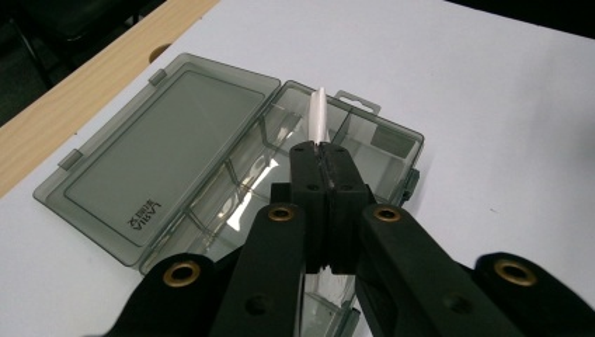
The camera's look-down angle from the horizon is 61 degrees.
